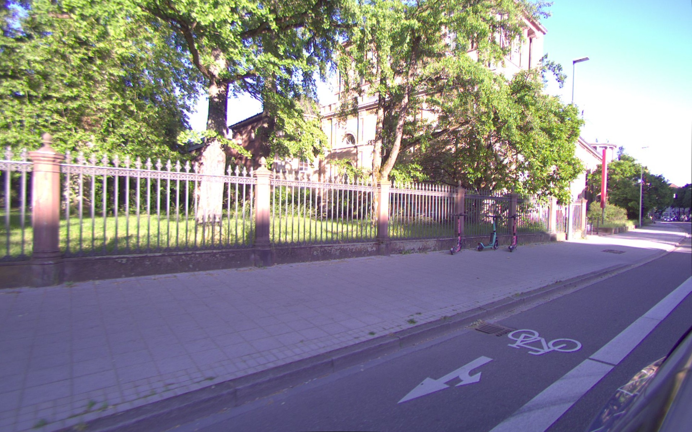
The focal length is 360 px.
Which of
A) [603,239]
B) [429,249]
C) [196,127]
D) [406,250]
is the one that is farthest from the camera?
[603,239]

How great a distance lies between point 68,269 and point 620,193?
53529mm

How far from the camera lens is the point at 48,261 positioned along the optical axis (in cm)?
551

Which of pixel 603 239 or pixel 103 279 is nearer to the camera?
pixel 103 279

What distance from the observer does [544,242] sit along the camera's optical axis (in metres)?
15.1

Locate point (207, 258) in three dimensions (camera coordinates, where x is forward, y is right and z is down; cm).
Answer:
(708, -264, 89)

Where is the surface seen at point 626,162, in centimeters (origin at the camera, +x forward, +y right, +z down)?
(4450, 3547, -587)

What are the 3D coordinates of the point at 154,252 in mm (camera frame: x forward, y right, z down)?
(6522, -3402, 710)

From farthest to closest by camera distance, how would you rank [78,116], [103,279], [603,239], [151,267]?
[78,116]
[603,239]
[151,267]
[103,279]

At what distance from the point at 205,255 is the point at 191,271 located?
0.42m

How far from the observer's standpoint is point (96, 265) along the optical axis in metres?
5.97

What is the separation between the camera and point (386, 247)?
9.94 meters

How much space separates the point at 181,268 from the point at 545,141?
14.2 meters

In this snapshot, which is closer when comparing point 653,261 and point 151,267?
point 151,267

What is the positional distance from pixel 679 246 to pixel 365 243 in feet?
55.1

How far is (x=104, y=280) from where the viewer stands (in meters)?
5.87

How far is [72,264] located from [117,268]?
0.63 meters

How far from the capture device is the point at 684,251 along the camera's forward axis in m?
14.4

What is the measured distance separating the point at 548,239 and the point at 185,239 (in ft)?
50.1

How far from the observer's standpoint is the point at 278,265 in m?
7.70

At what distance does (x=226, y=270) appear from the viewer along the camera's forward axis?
6.98m

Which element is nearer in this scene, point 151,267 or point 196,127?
point 151,267

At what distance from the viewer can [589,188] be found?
159 feet
